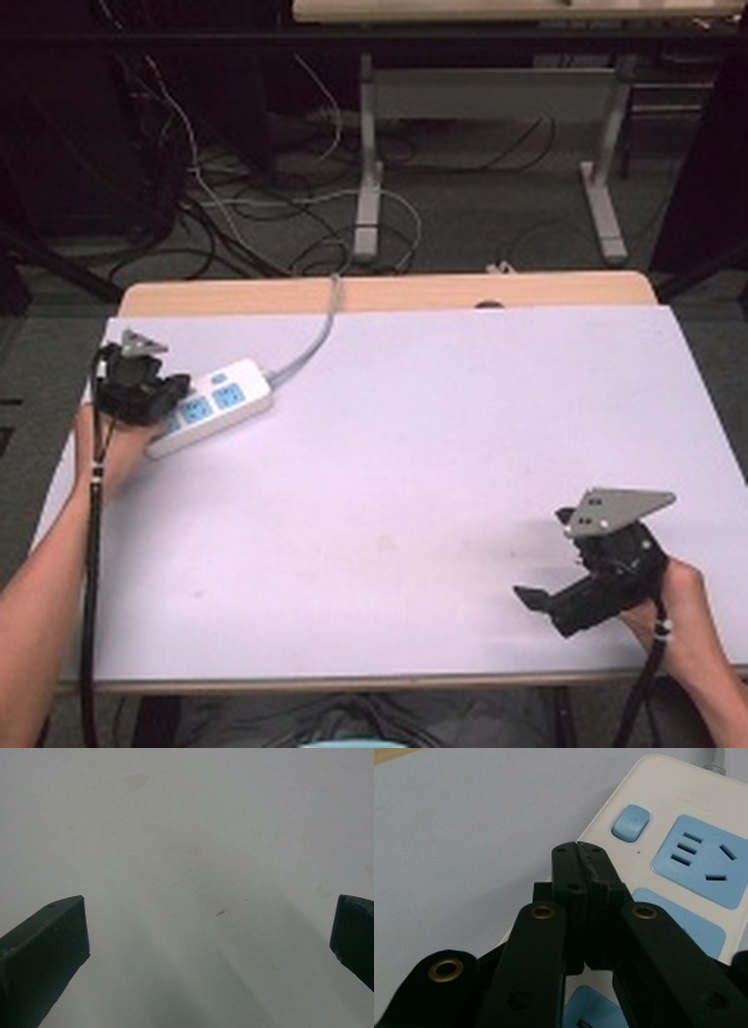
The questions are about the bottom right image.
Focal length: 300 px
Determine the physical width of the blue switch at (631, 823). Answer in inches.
0.4 inches.
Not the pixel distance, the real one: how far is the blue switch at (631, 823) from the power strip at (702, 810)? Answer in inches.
1.3 inches.
